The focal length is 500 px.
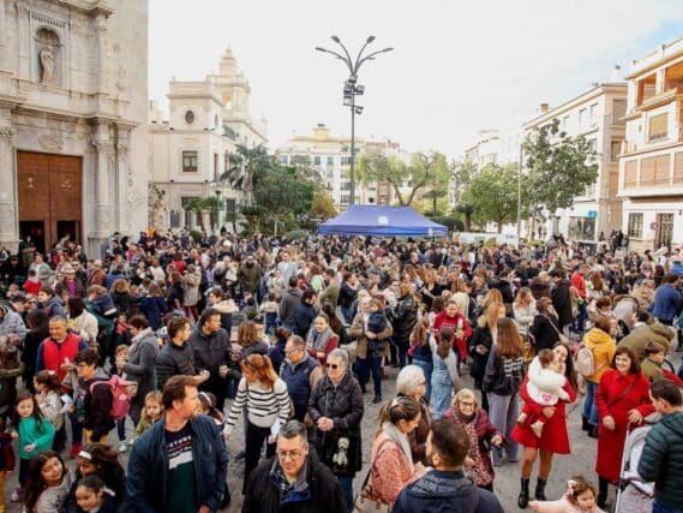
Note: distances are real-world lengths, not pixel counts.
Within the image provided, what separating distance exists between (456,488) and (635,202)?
35.6 m

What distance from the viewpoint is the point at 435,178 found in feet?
182

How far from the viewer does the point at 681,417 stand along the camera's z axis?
132 inches

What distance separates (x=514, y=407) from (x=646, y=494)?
192 centimetres

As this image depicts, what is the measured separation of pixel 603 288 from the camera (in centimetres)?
1074

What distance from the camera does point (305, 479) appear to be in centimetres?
302

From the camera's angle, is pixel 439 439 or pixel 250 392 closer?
pixel 439 439

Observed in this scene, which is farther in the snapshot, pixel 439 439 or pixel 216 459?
pixel 216 459

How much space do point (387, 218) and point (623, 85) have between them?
32387 mm

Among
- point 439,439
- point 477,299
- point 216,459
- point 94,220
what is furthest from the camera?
point 94,220

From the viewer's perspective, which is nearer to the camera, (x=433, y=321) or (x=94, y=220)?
(x=433, y=321)

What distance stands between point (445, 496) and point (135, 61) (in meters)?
25.4

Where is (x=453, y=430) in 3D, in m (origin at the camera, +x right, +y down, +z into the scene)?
(0.63, 0.98, 2.81)

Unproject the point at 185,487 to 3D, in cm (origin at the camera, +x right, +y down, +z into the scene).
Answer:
(-109, 160, 347)

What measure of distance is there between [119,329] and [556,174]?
105 feet

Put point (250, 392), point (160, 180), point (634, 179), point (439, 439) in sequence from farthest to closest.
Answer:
point (160, 180) → point (634, 179) → point (250, 392) → point (439, 439)

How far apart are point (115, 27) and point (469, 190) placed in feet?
98.9

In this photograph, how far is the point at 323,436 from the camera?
425cm

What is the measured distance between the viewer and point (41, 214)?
66.1 feet

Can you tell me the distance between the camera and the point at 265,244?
2358 cm

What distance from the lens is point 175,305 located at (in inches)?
405

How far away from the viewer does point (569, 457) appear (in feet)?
19.6

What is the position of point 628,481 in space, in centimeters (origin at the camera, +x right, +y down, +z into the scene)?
(228, 178, 395)
